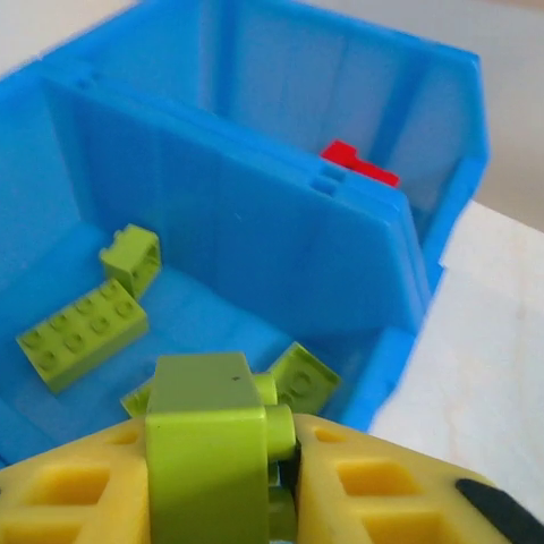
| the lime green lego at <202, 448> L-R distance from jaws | 0.4 cm to the left |
